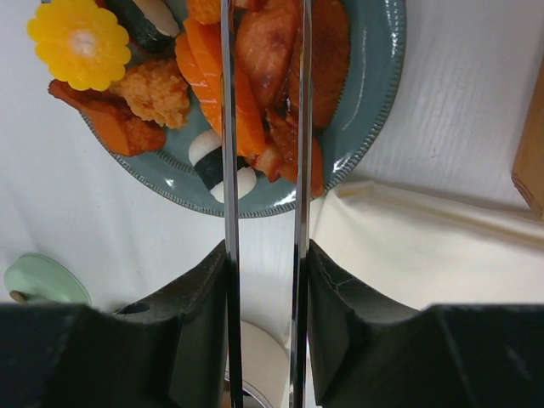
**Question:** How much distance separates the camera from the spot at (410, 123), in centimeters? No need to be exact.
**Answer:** 20 centimeters

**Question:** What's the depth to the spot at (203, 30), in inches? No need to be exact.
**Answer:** 7 inches

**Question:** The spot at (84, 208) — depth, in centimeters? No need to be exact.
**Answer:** 32 centimeters

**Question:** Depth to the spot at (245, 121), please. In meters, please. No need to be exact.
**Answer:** 0.18 meters

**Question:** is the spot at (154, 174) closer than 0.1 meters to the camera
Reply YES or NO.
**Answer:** NO

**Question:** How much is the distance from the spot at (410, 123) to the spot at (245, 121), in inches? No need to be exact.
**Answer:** 4 inches

